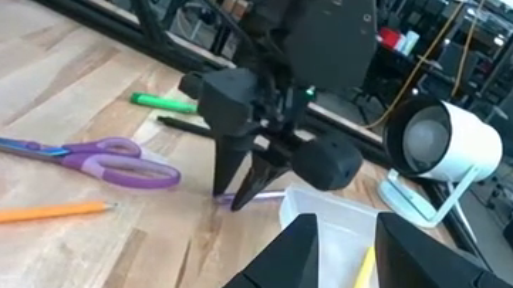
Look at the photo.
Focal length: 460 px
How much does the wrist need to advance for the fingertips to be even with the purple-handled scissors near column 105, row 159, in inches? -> About 10.9in
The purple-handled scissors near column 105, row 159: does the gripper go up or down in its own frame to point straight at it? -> Down
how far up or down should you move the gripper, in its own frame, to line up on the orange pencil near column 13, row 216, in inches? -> Down 3.4in
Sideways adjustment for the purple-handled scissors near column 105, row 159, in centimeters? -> Left 19.2cm
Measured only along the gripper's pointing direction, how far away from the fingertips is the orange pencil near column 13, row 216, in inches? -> About 6.9in
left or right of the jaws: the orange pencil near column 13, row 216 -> Left
